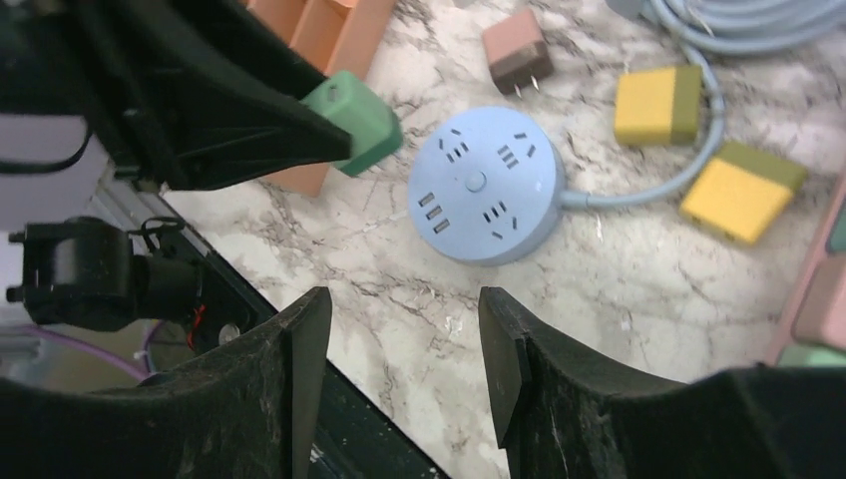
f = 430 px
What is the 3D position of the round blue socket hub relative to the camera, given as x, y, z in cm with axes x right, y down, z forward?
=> 4.0, -4.2, 28.9
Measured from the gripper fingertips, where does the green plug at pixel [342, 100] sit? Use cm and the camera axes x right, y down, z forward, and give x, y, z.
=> -3.3, -8.6, 5.7
